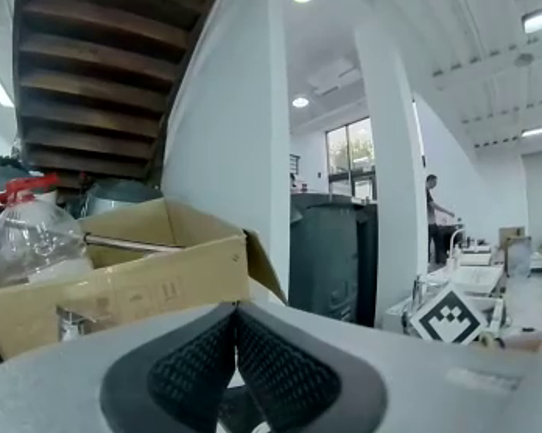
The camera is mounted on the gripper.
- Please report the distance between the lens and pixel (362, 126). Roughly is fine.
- Approximately 5.4 m.
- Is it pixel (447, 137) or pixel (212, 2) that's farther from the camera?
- My answer is pixel (447, 137).
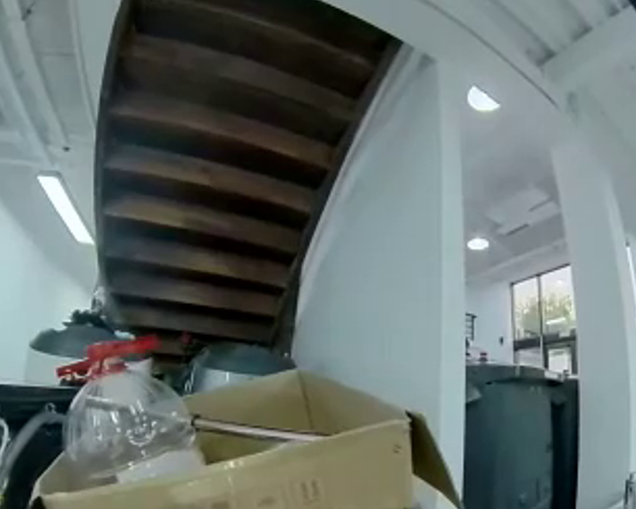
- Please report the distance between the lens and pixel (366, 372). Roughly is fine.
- Approximately 1.2 m.
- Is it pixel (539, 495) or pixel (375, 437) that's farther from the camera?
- My answer is pixel (539, 495).
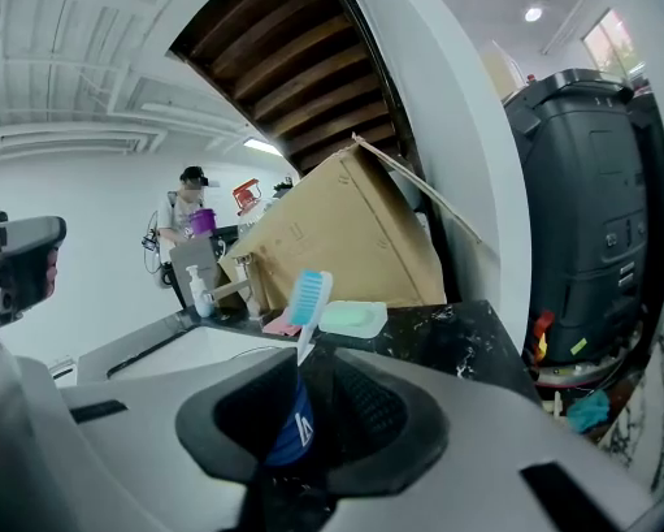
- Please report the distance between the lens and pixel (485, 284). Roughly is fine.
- Approximately 0.6 m.
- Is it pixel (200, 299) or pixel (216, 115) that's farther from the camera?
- My answer is pixel (216, 115).
